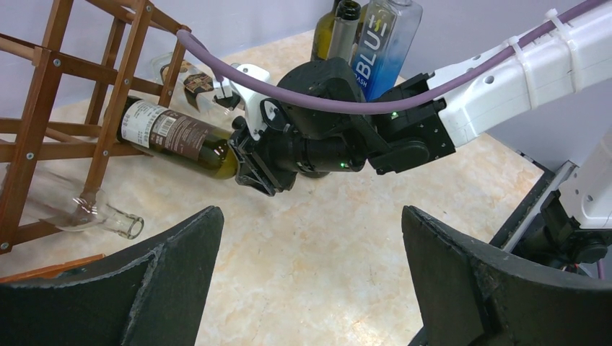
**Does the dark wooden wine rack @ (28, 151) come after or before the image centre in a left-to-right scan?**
before

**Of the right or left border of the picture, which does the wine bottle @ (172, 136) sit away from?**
right

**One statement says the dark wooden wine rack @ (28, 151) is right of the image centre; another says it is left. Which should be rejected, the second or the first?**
the first

